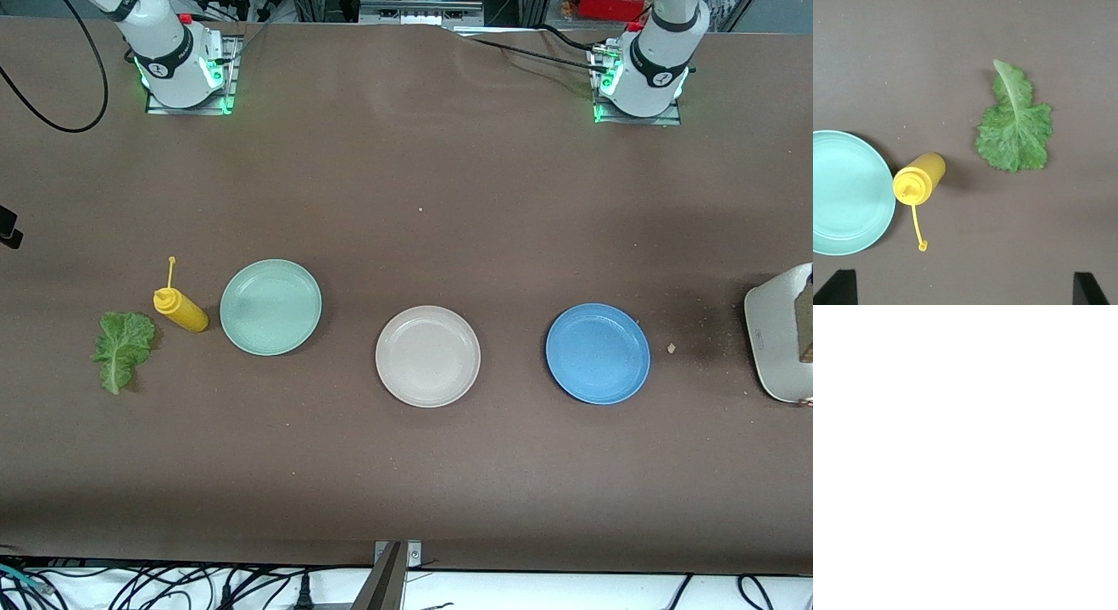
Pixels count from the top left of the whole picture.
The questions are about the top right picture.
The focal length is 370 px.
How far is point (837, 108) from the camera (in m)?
0.571
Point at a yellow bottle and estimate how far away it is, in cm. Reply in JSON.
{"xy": [919, 178], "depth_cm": 43.0}
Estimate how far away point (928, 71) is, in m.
0.562
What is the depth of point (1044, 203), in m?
0.589
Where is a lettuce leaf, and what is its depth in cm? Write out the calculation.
Pixel: (1014, 121)
Edges: (1006, 170), (1028, 79)
Apparent span = sqrt((1028 - 1006)^2 + (170 - 79)^2) = 94 px
Actual span: about 14.2 cm
Distance from the camera = focal length * actual span / apparent span = 370 * 14.2 / 94 = 55.9 cm
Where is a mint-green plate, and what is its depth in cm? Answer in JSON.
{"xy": [830, 192], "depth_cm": 58.3}
